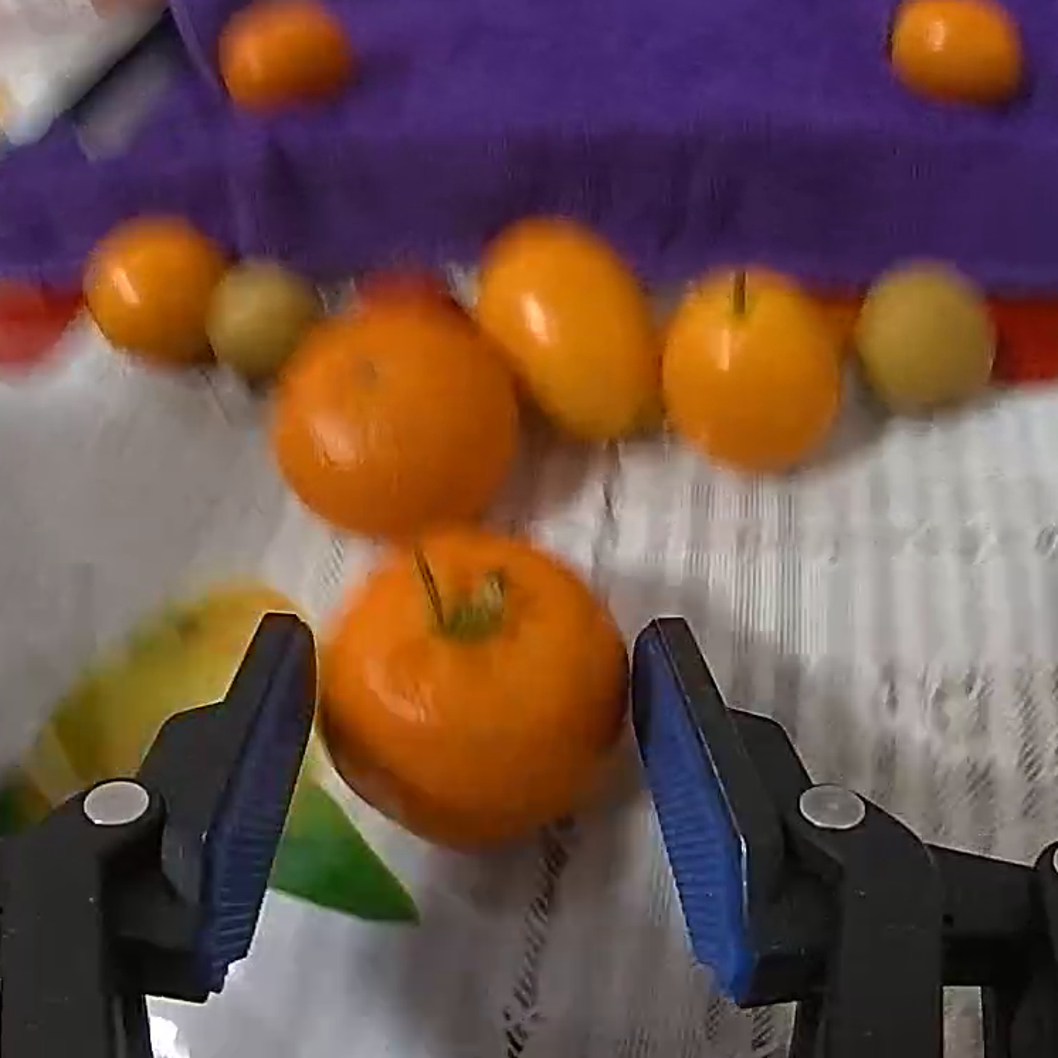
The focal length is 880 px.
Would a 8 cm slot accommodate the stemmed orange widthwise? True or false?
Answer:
True
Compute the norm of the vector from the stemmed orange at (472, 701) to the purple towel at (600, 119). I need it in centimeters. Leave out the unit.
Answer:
11.7
